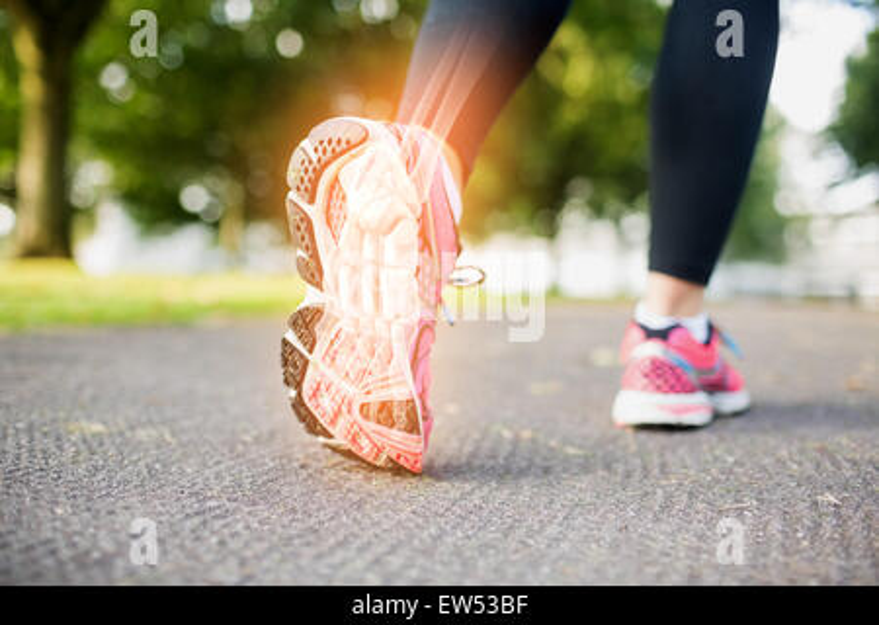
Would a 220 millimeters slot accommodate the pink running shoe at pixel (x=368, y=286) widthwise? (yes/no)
yes
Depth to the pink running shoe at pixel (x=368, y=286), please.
About 33.3 inches.
